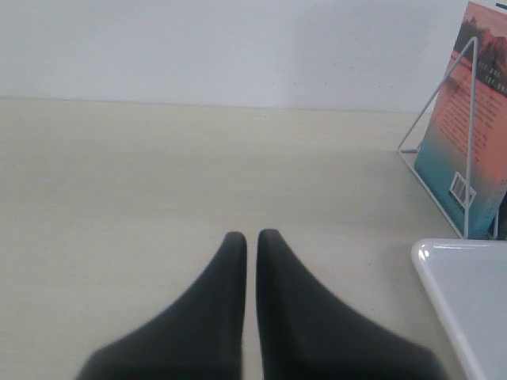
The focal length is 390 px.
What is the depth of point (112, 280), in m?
0.35
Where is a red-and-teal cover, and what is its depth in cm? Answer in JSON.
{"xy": [455, 150], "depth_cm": 44.2}
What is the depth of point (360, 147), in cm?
58.6
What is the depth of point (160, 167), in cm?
51.1
